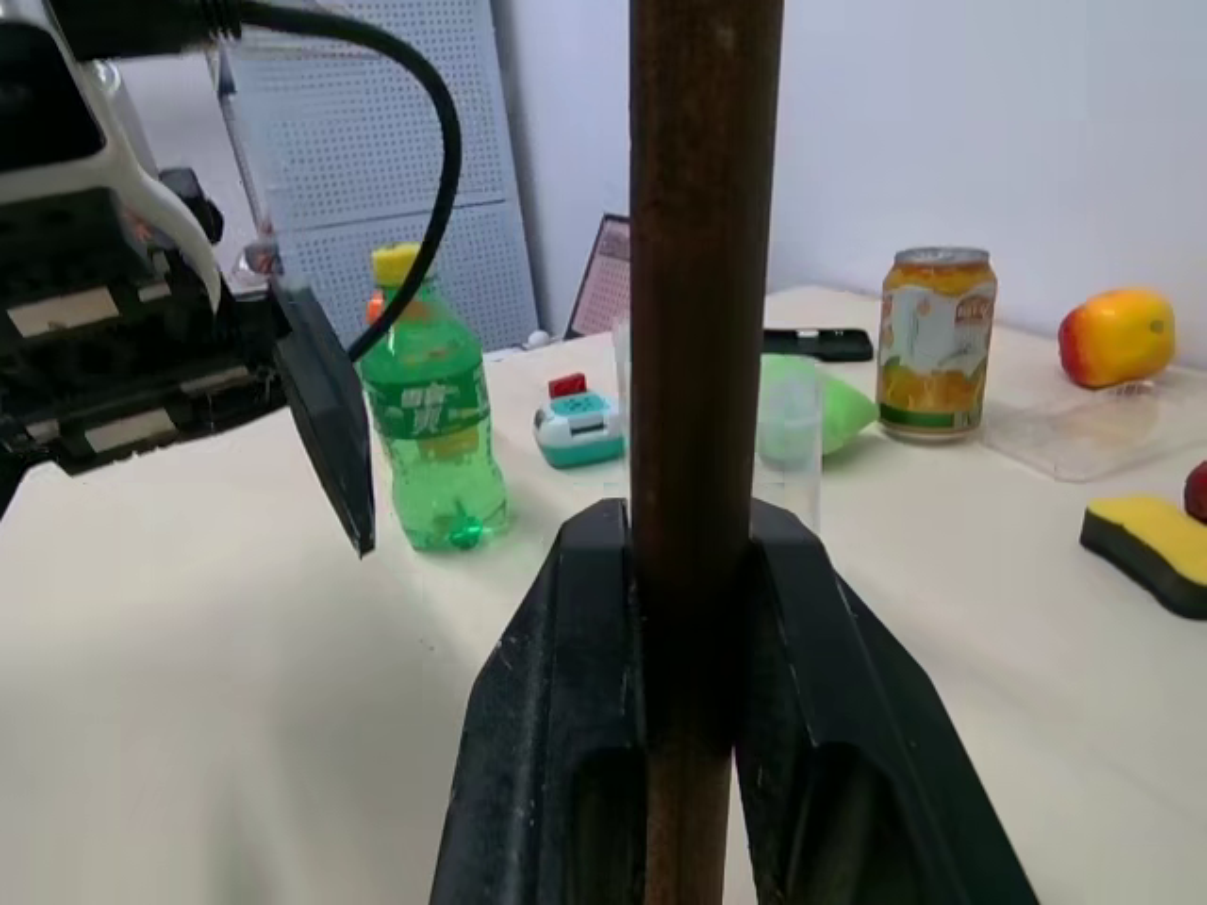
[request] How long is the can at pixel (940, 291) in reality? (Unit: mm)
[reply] approx. 116 mm
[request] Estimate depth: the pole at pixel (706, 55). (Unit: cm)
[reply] approx. 6 cm
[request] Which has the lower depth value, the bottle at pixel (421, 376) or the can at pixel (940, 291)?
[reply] the bottle
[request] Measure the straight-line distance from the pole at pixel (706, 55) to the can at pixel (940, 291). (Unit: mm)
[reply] approx. 423 mm
